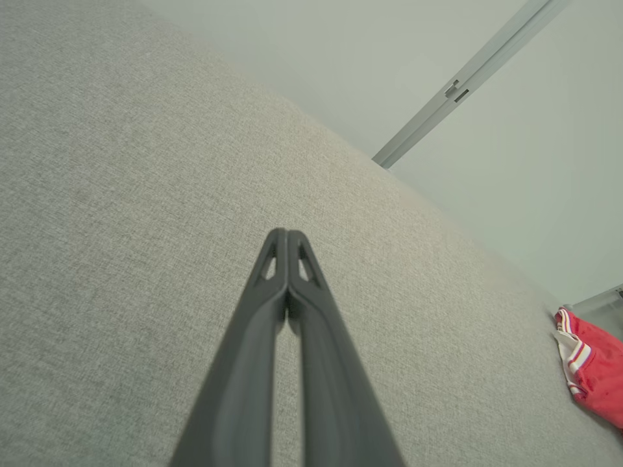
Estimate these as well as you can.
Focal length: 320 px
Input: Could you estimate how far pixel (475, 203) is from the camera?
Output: That's 90.4cm.
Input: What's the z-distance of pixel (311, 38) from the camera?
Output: 63.3cm or so.
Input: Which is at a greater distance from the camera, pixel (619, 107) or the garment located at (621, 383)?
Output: Pixel (619, 107) is the more distant one.
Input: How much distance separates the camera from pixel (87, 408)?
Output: I'd estimate 13.0cm.
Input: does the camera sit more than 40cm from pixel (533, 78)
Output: Yes.
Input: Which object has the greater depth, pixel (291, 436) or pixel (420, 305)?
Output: Pixel (420, 305) is further away.
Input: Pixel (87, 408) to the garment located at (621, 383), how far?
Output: It's about 59.0cm.
